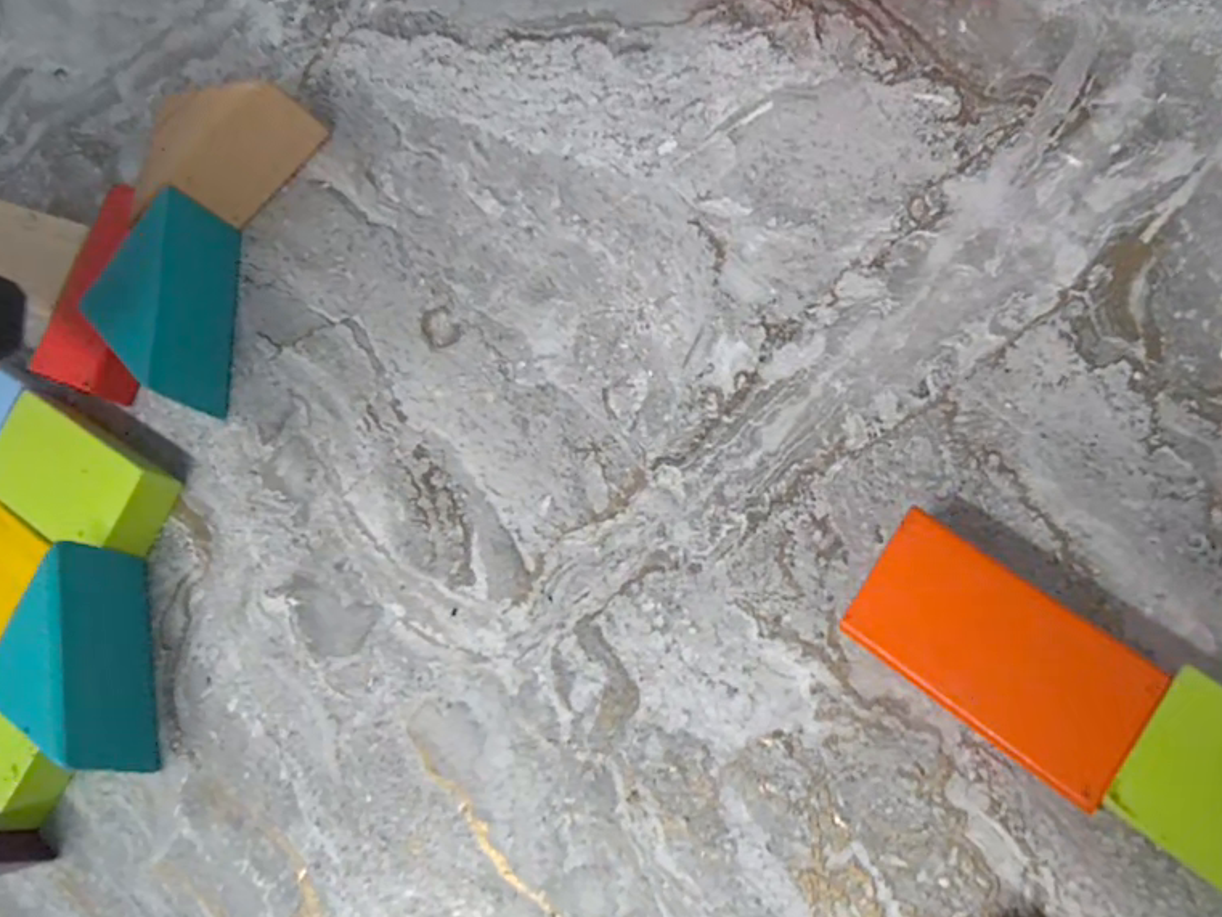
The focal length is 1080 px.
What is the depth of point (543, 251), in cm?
29.5
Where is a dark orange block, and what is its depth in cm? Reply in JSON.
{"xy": [1049, 688], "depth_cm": 21.0}
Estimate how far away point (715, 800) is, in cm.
23.9
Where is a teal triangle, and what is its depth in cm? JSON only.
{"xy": [74, 654], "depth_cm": 28.0}
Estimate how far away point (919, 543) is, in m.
0.225
